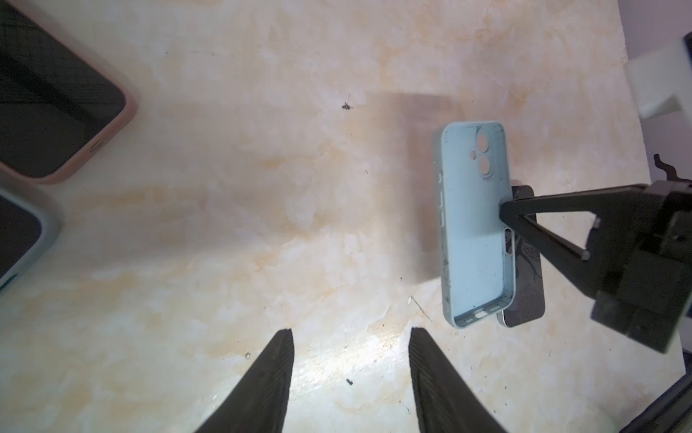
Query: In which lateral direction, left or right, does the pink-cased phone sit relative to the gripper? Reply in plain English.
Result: Compared with the jaws, the pink-cased phone is off to the left.
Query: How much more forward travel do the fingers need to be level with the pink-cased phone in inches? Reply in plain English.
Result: The approach depth from the fingertips to the pink-cased phone is about 3.1 inches.
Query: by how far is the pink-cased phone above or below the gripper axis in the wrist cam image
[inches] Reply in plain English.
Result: Aligning the fingers with the pink-cased phone, as seen in the wrist camera, takes a vertical move of 1.7 inches up.
